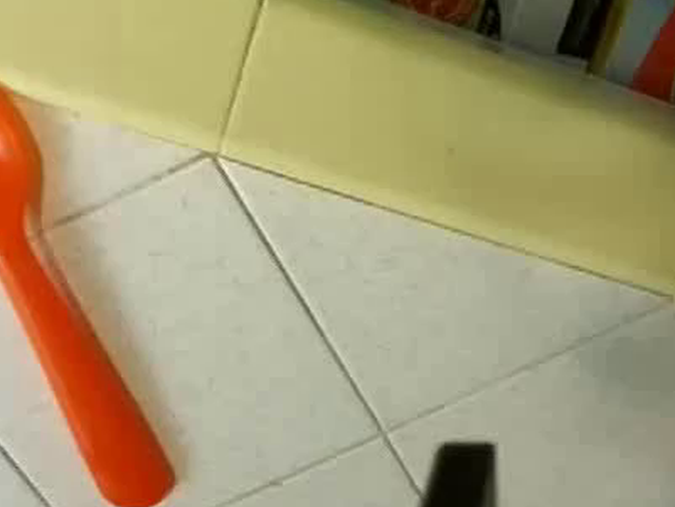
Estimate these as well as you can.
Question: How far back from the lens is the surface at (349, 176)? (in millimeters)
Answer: 378 mm

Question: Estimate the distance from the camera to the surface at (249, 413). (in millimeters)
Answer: 416 mm

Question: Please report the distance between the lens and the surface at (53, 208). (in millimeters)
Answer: 388 mm

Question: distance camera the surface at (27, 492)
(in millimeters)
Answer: 428 mm

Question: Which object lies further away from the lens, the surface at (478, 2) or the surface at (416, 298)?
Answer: the surface at (478, 2)

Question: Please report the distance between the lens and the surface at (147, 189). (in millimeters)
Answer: 385 mm

